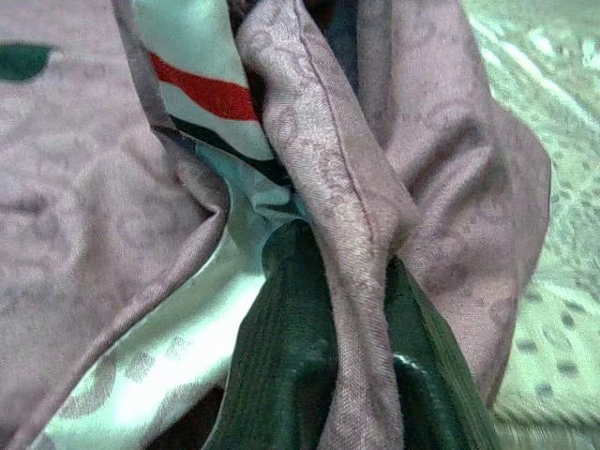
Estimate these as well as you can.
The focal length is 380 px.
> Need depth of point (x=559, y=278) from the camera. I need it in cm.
18.1
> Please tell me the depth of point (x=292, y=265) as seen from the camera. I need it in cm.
6.6
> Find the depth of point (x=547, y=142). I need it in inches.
11.2
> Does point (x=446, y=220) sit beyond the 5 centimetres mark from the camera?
Yes
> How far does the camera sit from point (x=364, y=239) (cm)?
6.0
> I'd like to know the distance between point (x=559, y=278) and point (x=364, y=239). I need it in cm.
16.8
